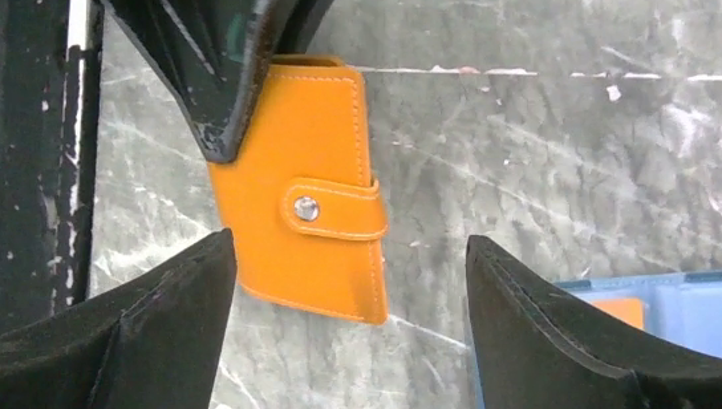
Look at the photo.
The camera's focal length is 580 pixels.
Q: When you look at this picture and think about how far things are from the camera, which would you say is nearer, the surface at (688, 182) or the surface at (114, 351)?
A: The surface at (114, 351)
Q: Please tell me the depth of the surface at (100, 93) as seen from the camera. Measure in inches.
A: About 11.5 inches
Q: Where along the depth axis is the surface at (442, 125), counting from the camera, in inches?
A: About 10.9 inches
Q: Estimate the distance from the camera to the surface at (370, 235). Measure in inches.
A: About 8.0 inches
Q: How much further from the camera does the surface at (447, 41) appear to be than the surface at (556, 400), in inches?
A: About 7.8 inches
